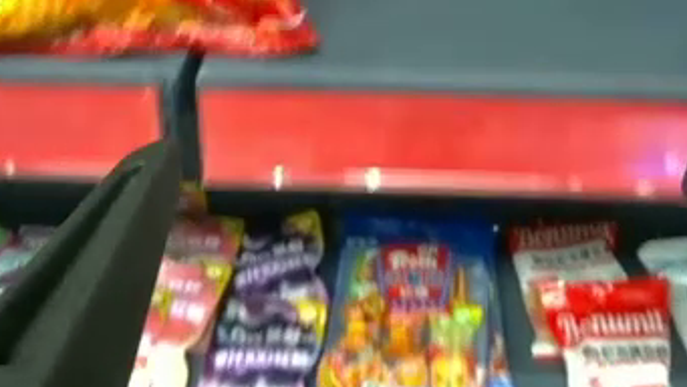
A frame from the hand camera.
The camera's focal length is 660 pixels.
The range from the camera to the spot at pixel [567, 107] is 26.2 cm.
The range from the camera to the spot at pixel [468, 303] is 61.8 cm.
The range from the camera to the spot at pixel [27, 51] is 29.5 cm.
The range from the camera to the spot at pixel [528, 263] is 66.2 cm.
